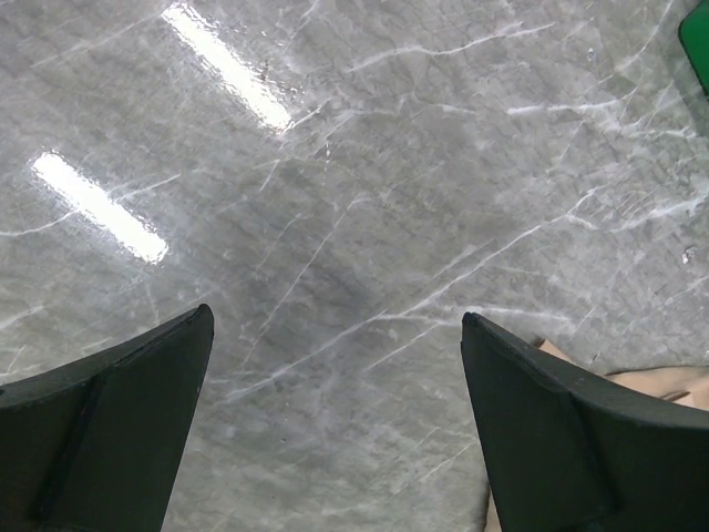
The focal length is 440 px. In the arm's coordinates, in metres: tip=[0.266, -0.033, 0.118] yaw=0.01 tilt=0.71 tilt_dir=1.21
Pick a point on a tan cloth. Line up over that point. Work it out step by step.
Tan cloth: at (678, 385)
Spot straight below the gripper: (287, 258)
Gap right in the image ≈ 0.328 m
Gap up in the image ≈ -0.124 m
Image right, in the arm's axes = (cos(yaw), sin(yaw)) = (cos(0.01), sin(0.01)) = (1.000, 0.010)
Image up, in the arm's axes = (-sin(yaw), cos(yaw)) = (-0.010, 1.000)
Move = gap right × image right + gap up × image up = 0.328 × (1.000, 0.010) + (-0.124) × (-0.010, 1.000) = (0.329, -0.121) m
New position = tip + move = (0.266, -0.033) + (0.329, -0.121) = (0.595, -0.154) m
Distance to move = √(0.329² + (-0.121)²) = 0.351 m
Lined up before moving (within 0.02 m)? 0.351 ≥ 0.02, so no
